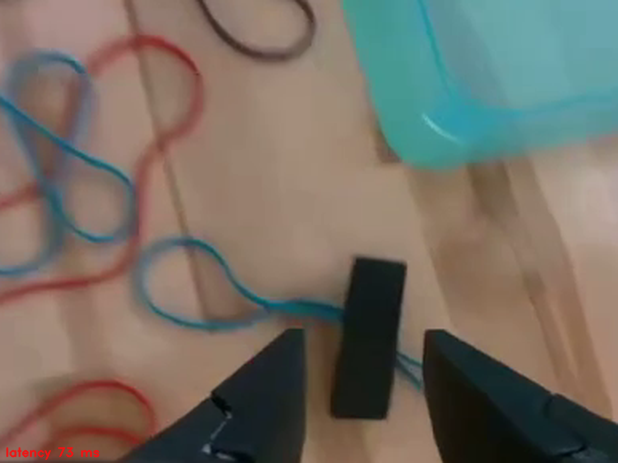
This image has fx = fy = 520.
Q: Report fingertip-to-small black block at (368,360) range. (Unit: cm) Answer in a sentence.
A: The gap from the gripper tips to the small black block at (368,360) is around 7 centimeters.
